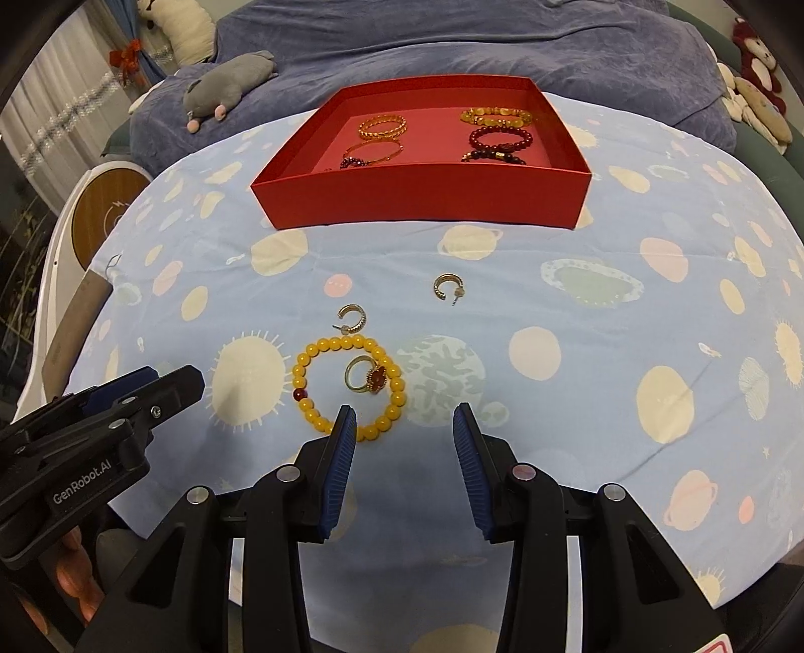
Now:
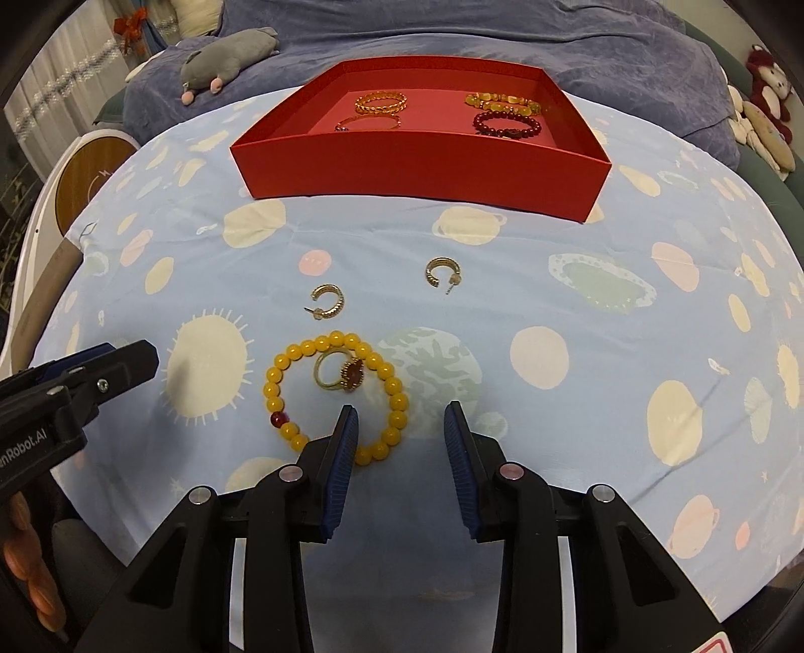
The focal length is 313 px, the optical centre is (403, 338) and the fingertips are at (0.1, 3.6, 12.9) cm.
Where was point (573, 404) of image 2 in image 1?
[566, 392]
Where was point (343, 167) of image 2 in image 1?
[355, 198]
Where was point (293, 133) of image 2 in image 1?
[307, 169]
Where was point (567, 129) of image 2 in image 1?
[555, 140]
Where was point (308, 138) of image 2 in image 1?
[322, 175]
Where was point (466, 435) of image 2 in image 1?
[477, 437]
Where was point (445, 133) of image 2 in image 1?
[443, 164]
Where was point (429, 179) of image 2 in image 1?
[431, 204]
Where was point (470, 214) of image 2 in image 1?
[469, 232]
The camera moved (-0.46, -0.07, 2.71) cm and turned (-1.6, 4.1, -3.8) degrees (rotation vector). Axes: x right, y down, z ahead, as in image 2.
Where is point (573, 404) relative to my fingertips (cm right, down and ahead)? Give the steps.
Match in image 1: (566, 392)
Lens distortion: large, but it has little effect on this depth
Corrected for the turn = (566, 392) rotated by (1.6, -4.1, 3.8) degrees = (534, 391)
Parallax in x = 534 − 573 = -39 px
Pixels from centre = 534 − 403 = 131 px
Depth = (focal length × move right − pixels from centre × move ahead) ÷ parallax = (313 × (-0.46) − 131 × 2.71) ÷ (-39) = (-143.98 − 355.01) ÷ (-39) = -498.99 ÷ (-39) = 12.8 cm
Right of the camera ≈ 7.9 cm
Down from the camera ≈ 3.1 cm
Offset = (right, down, depth) − fingertips = (7.9, 3.1, 12.8) − (0.1, 3.6, 12.9) = (7.8, -0.5, -0.1) cm
If I closed now, would that point be between the fingertips? no
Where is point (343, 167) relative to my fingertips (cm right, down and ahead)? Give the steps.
Match in image 1: (355, 198)
Lens distortion: too large to triangulate
Depth ≈ 17.0 cm
Right of the camera ≈ -3.7 cm
Down from the camera ≈ -10.6 cm
Offset = (right, down, depth) − fingertips = (-3.7, -10.6, 17.0) − (0.1, 3.6, 12.9) = (-3.8, -14.2, 4.1) cm
If I closed now, would that point be between the fingertips? no
